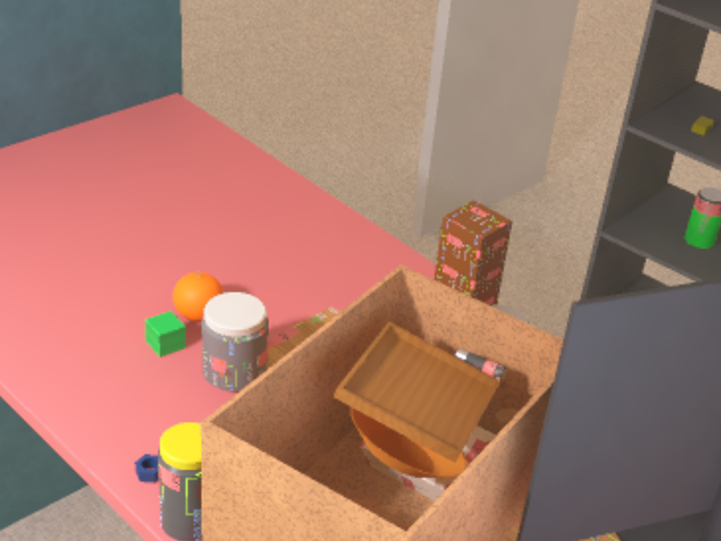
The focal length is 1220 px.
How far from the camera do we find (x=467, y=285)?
170.1 cm

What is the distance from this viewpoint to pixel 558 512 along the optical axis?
1.32 meters

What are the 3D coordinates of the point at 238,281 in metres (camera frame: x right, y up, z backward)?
(-0.184, -0.018, -1.853)

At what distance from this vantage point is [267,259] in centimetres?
190.5

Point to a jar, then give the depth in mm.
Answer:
(180, 482), 1358 mm

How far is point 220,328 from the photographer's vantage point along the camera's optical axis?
62.44 inches

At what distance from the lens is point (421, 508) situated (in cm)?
149.0

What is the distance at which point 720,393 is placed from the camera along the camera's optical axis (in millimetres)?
1298

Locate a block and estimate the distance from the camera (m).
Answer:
(164, 334), 1.675 m

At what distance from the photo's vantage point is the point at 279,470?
1.23 meters

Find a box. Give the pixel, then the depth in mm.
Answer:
[473, 251], 1668 mm

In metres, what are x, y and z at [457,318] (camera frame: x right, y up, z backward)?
(0.120, -0.060, -1.512)

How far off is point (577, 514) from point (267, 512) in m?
0.35

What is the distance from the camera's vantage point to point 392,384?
1.40 meters
